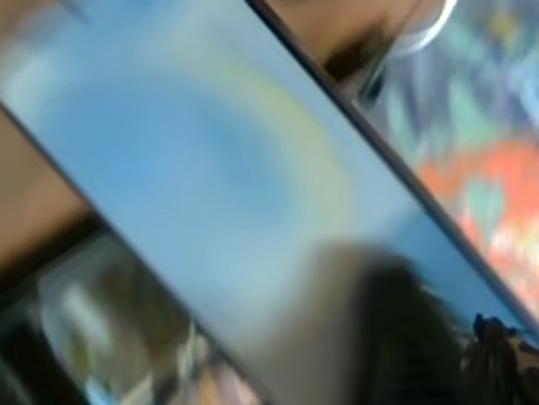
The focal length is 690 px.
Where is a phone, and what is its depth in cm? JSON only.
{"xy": [156, 83], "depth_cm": 17.6}
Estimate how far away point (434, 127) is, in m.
1.141
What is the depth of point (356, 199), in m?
0.173
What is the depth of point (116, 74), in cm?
17.7
